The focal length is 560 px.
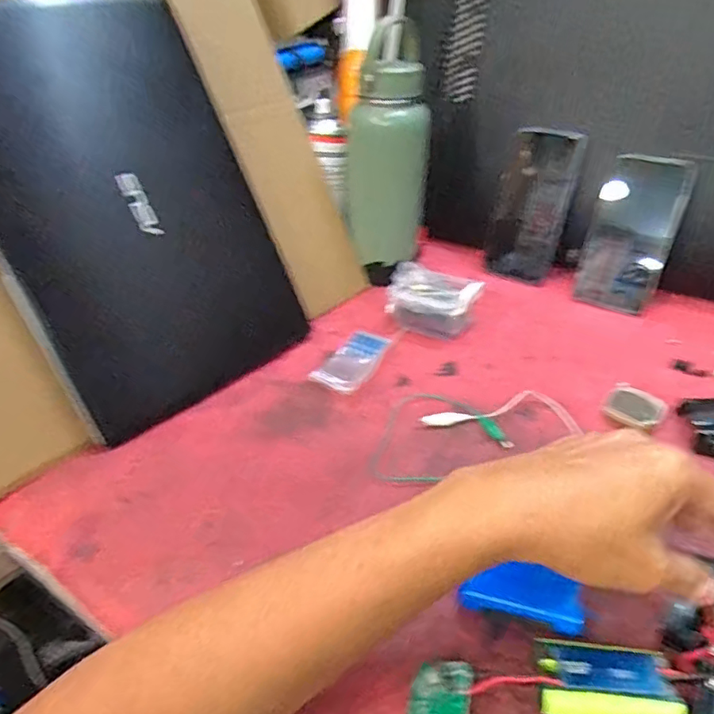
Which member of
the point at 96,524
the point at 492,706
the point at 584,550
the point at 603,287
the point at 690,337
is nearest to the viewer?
the point at 584,550

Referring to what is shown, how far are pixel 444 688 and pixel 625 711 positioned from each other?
89 millimetres

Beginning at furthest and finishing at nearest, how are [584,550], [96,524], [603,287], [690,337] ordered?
[603,287] → [690,337] → [96,524] → [584,550]

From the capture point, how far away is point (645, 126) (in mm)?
581

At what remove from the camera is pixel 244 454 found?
1.413ft

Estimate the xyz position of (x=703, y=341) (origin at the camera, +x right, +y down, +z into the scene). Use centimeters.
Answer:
(34.4, -1.5, 55.7)

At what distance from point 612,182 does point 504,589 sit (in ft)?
1.534

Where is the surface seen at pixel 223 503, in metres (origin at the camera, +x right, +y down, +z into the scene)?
(-0.095, 0.104, 0.399)

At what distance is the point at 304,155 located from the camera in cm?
59.7

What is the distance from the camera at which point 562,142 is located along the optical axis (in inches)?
24.84

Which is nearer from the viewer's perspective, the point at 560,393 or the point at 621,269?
the point at 560,393

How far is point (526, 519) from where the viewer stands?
0.782 ft

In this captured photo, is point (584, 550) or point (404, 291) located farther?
point (404, 291)

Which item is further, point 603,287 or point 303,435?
point 603,287

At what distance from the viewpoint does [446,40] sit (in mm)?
675

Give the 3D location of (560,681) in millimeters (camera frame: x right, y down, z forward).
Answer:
(102, 162, 280)

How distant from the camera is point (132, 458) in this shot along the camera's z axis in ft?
1.372

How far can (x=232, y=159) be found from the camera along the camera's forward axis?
20.79 inches

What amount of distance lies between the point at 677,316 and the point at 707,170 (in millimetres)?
147

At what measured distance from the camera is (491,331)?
57.2 centimetres

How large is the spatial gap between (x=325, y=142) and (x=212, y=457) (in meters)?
0.389

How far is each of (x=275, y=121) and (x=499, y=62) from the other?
28.6 centimetres

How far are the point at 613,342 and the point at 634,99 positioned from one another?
0.835ft
